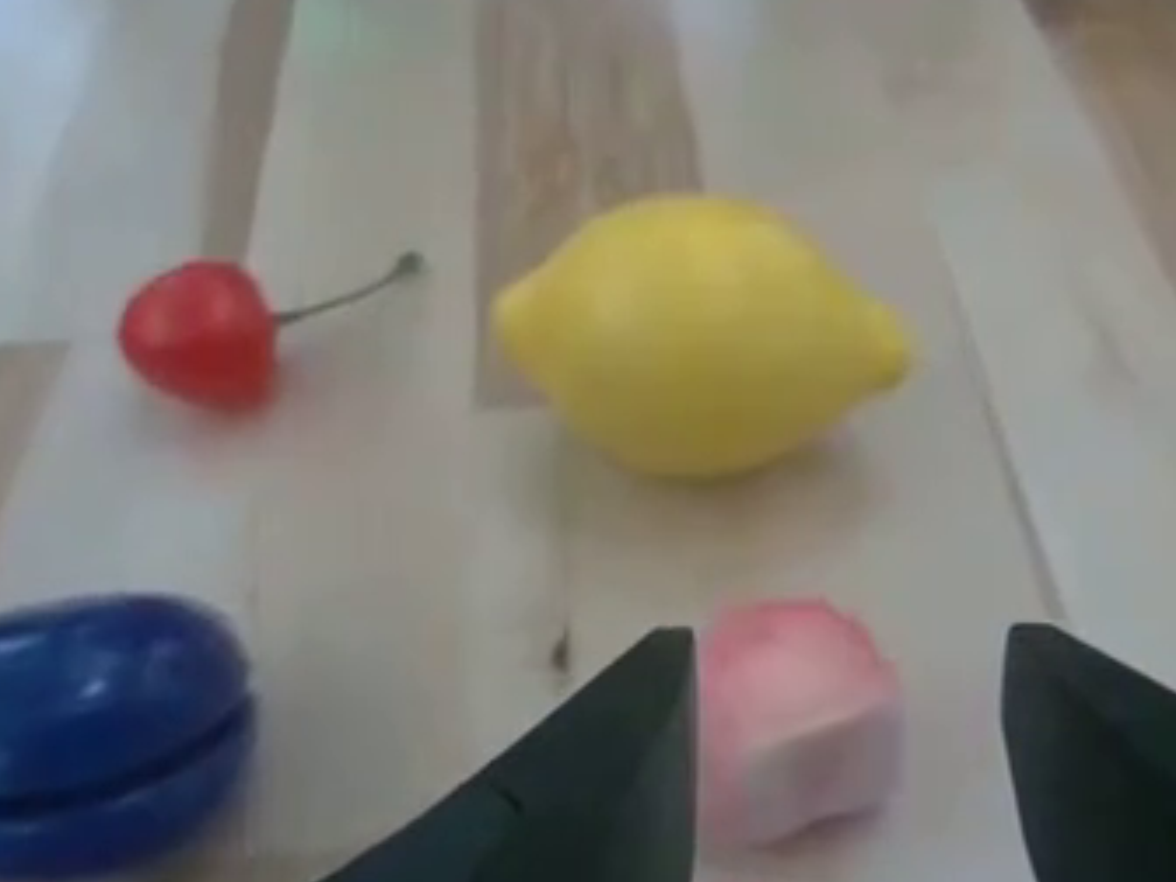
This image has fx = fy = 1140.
### width of the yellow lemon at pixel 698,341? Measure in cm.
4.5 centimetres.

### Need the closer of the wrinkled pink fruit at pixel 799,726 and the yellow lemon at pixel 698,341 to the camera.
The wrinkled pink fruit.

### Which is closer to the camera if you compare the red cherry at pixel 201,327 and the purple-blue eggplant at pixel 15,747?
The purple-blue eggplant.

